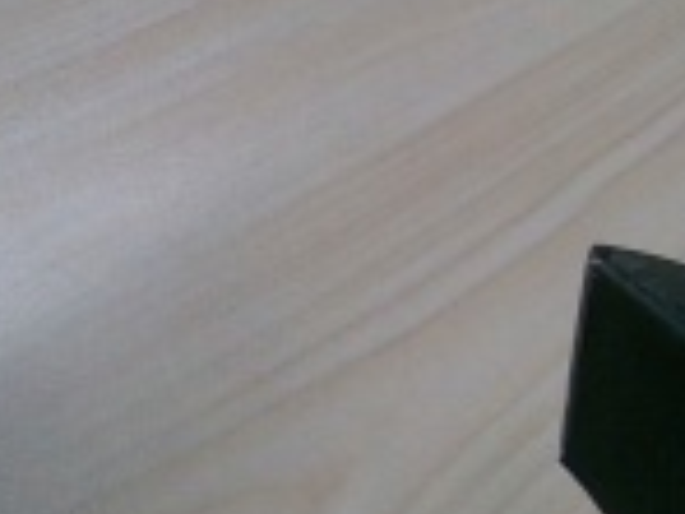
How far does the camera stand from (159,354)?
0.460 feet

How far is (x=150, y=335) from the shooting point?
0.462 ft

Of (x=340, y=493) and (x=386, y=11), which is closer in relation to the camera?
(x=340, y=493)

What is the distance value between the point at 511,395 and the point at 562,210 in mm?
40

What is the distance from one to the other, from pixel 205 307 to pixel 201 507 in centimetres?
2.9

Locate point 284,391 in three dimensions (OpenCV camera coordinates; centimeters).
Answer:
(-0.9, 1.9, 14.7)

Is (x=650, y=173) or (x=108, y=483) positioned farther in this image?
(x=650, y=173)

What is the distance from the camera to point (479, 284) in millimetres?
173

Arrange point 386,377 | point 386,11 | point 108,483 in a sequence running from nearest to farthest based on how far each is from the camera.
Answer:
point 108,483 → point 386,377 → point 386,11

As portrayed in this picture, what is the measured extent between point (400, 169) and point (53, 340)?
0.07 m

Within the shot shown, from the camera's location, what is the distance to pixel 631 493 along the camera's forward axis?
9.8cm

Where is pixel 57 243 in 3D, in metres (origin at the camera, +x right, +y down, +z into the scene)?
(-0.041, -0.002, 0.140)

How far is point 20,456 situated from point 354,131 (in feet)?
0.27

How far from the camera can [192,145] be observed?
0.16 metres

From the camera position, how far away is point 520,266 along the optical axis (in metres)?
0.18

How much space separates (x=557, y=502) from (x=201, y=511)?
5.7cm

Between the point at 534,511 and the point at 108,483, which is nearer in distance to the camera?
the point at 108,483

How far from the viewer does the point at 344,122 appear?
0.573 ft

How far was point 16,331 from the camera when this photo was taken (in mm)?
132

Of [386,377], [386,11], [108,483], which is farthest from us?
[386,11]

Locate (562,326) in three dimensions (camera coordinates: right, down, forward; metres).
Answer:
(0.035, 0.011, 0.177)

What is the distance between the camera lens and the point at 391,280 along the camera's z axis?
0.17m

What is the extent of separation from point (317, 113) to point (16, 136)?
52 mm
